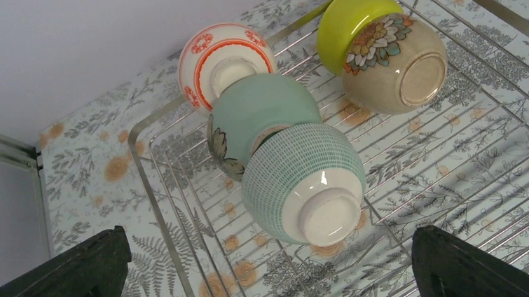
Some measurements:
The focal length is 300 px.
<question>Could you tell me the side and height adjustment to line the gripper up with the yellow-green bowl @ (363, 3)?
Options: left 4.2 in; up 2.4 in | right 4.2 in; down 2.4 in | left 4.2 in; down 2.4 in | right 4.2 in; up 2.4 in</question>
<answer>right 4.2 in; up 2.4 in</answer>
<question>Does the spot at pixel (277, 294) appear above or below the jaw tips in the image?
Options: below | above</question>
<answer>below</answer>
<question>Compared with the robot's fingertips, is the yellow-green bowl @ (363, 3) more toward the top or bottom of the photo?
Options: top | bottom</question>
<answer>top</answer>
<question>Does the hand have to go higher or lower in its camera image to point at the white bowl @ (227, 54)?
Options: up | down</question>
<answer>up</answer>
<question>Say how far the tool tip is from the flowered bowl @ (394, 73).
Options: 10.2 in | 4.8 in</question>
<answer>10.2 in</answer>
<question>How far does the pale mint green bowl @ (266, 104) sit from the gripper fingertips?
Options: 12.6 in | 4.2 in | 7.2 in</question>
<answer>7.2 in</answer>
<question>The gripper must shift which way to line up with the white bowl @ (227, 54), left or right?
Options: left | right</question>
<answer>left</answer>
